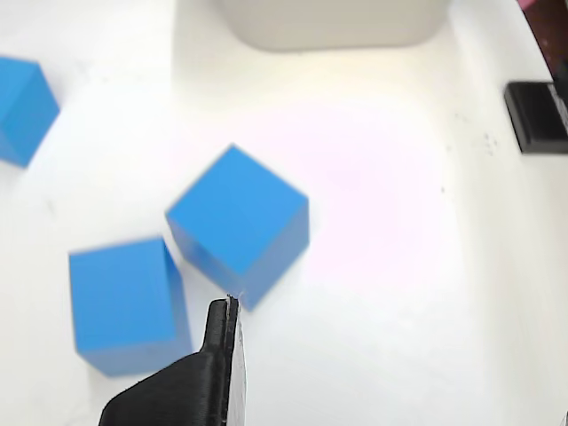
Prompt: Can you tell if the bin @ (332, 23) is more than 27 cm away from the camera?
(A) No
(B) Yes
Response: B

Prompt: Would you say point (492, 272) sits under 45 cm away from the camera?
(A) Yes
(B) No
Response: A

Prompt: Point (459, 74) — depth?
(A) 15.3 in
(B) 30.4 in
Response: A

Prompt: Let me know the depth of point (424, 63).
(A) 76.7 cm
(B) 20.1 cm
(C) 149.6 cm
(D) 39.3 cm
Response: D

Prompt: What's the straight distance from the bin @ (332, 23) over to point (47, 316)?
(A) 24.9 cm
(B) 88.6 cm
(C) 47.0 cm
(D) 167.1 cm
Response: A

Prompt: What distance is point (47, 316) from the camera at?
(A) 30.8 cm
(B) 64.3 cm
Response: A

